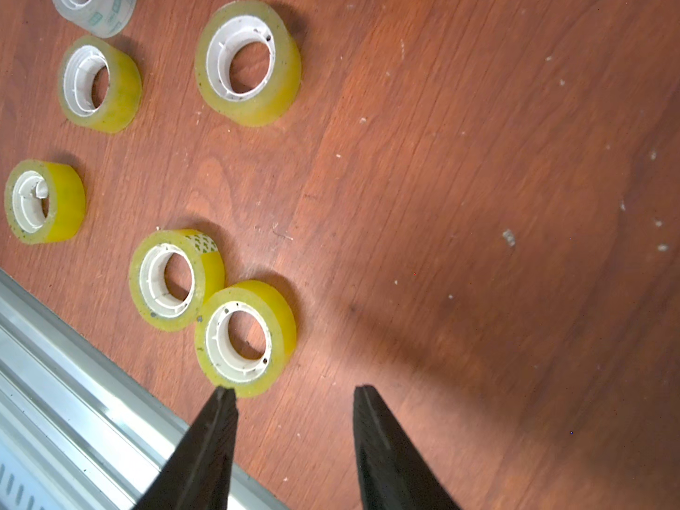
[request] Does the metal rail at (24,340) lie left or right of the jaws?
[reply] left
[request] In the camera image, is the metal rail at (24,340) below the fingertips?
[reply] no
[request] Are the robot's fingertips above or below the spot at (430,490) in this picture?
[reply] above
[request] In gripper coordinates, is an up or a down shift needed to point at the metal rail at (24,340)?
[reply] down
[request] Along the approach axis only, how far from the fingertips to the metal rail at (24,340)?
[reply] 10.1 cm
